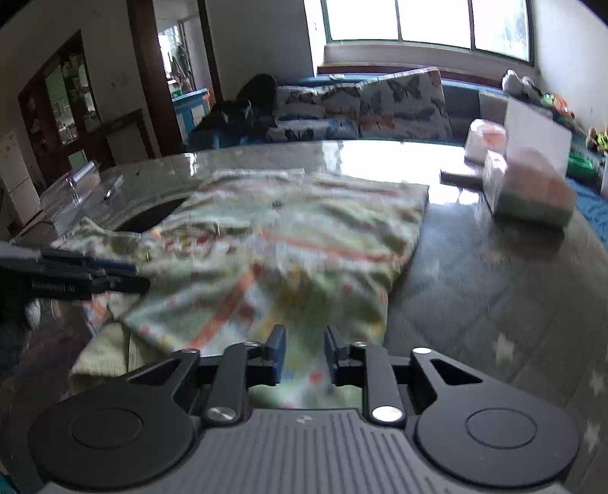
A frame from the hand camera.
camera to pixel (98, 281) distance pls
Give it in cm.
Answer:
17.3 cm, roughly.
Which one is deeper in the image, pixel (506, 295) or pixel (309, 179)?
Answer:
Pixel (309, 179) is deeper.
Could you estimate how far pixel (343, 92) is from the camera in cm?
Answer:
Somewhere near 154.6 cm.
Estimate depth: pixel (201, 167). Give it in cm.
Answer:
That's 51.7 cm.
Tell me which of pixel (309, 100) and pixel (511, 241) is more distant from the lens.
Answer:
It's pixel (309, 100).
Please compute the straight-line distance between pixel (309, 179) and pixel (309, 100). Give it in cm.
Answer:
Estimated: 156.3 cm.
